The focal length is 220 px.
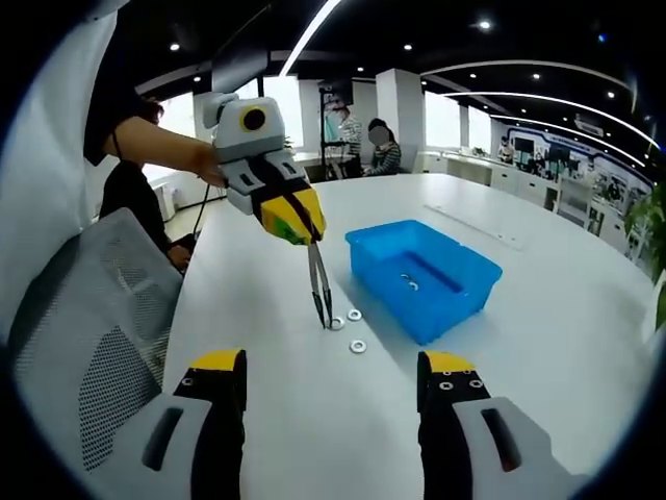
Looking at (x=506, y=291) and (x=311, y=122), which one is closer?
(x=506, y=291)

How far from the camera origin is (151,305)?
0.708 ft

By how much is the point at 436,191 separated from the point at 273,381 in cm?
76.1

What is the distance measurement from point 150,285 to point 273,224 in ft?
0.756

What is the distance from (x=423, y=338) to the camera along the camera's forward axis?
17.4cm

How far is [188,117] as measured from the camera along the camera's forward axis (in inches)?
118.63

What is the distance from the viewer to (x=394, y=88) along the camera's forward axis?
3216mm

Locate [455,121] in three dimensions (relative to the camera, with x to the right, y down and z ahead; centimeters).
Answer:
(324.3, -356.3, 444.3)

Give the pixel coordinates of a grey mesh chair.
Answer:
(88,344)

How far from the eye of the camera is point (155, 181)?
10.502ft

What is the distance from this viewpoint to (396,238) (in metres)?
0.313

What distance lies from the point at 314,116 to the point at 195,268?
4.595m

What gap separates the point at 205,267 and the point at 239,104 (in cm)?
26.4

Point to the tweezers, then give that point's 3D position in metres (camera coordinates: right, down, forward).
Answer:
(315, 263), at (-0.014, 0.007, 0.171)

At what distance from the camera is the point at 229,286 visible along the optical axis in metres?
0.277

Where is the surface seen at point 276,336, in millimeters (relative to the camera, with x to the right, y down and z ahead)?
(-57, 81, 202)

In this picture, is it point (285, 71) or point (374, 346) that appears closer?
point (374, 346)

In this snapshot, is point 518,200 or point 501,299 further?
point 518,200

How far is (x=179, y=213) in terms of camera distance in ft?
11.756
